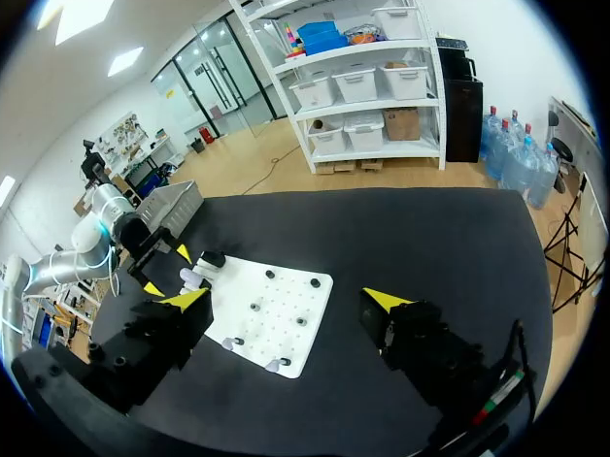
between the surface at (119, 239) and the surface at (432, 146) which is further from camera
A. the surface at (119, 239) B. the surface at (432, 146)
B. the surface at (432, 146)
What is the depth value of the surface at (378, 65)?
A. 1.11 m B. 0.39 m C. 1.88 m D. 0.66 m
A. 1.11 m
closer one? the surface at (376, 275) / the surface at (300, 110)
A. the surface at (300, 110) B. the surface at (376, 275)
B. the surface at (376, 275)
How much distance separates the camera from the surface at (214, 261)?
A. 0.36 m B. 0.24 m C. 0.16 m
A. 0.36 m
